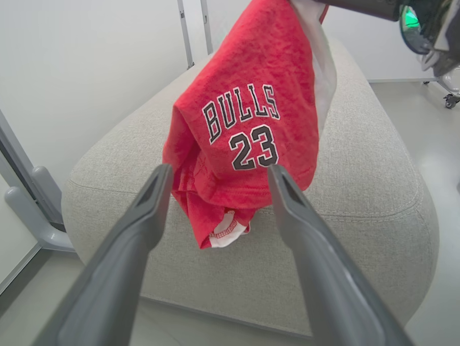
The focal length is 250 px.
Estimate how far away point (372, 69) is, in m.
1.334
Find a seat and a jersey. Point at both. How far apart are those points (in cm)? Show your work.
Seat: at (360, 172), depth ~ 29.3 cm
Jersey: at (252, 121), depth ~ 17.4 cm
Offset across the image ~ 14.7 cm
Depth offset = 29.3 - 17.4 = 11.9 cm
Distance = sqrt(offset across the image**2 + depth offset**2) = sqrt(14.7**2 + 11.9**2) = 18.9 cm
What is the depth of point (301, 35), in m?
0.177
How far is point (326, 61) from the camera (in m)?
0.186
